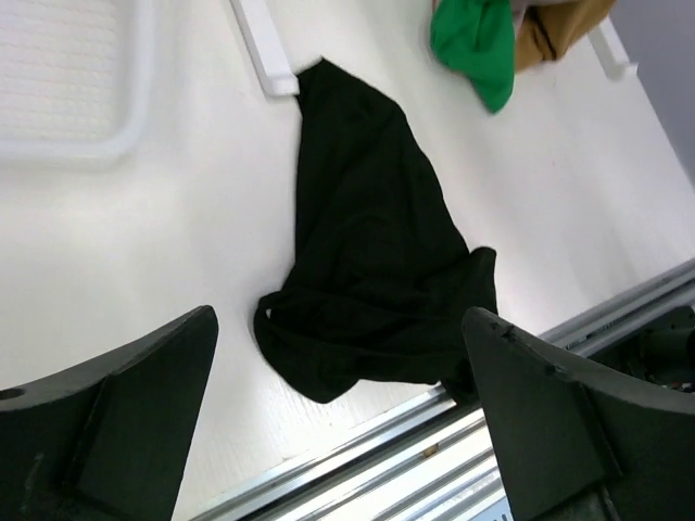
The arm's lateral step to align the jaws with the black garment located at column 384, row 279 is 1.4 inches to the right.
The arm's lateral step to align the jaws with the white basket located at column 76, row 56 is 9.9 inches to the left.
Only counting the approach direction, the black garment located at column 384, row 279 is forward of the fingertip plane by 6.6 inches.
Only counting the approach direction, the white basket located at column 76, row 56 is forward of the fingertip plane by 12.3 inches.
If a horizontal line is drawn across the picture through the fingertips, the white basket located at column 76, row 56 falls above it.
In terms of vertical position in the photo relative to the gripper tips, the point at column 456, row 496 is further down.
